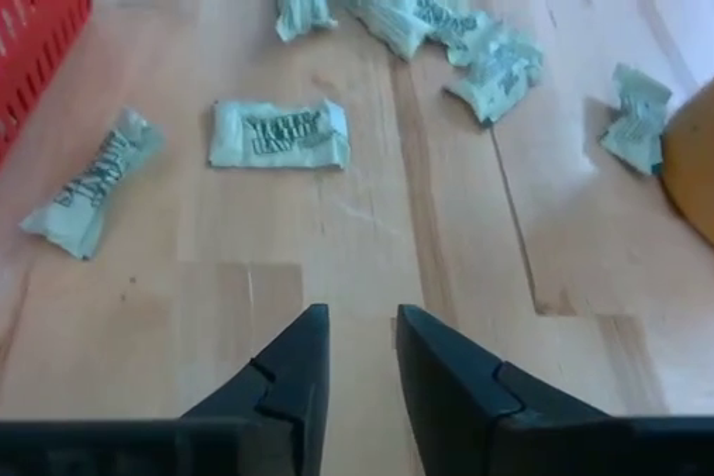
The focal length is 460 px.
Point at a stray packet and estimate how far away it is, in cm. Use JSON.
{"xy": [68, 220], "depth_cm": 14.5}
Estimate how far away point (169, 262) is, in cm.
15.5
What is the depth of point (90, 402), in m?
0.133
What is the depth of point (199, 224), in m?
0.162
